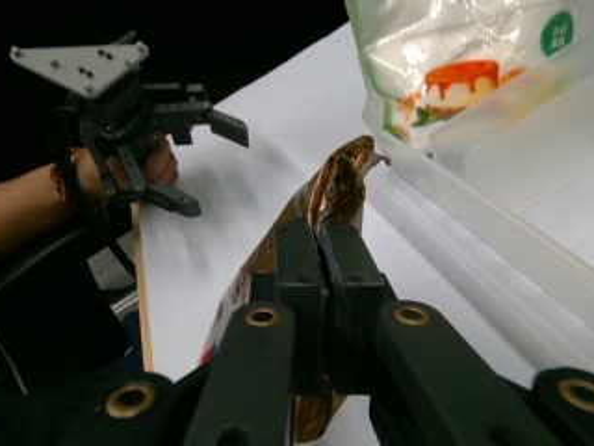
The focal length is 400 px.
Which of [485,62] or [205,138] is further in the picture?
[205,138]

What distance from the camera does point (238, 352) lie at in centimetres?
6.2

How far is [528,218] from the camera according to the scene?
233mm

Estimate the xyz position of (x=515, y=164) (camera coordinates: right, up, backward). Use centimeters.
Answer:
(11.2, 3.0, -21.2)

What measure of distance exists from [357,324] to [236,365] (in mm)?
30

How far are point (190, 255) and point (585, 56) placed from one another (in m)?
0.300

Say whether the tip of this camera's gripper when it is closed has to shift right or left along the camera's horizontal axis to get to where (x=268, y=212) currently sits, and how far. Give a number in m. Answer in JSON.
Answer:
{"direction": "left", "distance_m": 0.029}

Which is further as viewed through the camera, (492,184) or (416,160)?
(416,160)

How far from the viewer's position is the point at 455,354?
6.2cm

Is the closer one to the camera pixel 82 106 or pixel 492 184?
pixel 492 184

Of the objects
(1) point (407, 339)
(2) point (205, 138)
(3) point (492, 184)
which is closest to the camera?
(1) point (407, 339)

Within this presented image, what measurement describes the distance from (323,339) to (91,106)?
0.294m

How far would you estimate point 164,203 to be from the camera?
1.004 ft

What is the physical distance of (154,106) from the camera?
34.4 cm

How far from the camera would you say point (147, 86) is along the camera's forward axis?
34.4 cm

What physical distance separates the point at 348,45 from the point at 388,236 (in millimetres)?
327

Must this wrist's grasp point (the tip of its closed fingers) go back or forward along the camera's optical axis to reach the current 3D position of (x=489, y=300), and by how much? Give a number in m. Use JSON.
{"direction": "forward", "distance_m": 0.099}

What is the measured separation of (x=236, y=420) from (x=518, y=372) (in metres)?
0.176

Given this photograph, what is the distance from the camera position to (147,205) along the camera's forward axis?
0.433 m

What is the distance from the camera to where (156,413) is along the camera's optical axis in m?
0.052

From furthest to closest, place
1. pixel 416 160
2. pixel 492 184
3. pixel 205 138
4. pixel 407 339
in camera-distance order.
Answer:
pixel 205 138
pixel 416 160
pixel 492 184
pixel 407 339

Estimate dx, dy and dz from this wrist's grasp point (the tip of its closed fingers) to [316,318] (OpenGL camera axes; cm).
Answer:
(0.0, -1.0, 3.3)

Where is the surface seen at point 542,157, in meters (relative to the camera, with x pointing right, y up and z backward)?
(0.128, 0.034, -0.216)

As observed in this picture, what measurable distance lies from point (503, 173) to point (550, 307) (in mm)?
69

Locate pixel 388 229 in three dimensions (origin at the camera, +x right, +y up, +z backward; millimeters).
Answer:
(61, -4, -272)

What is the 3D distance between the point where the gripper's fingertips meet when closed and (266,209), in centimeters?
23.4

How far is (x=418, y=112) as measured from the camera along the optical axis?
0.825 ft
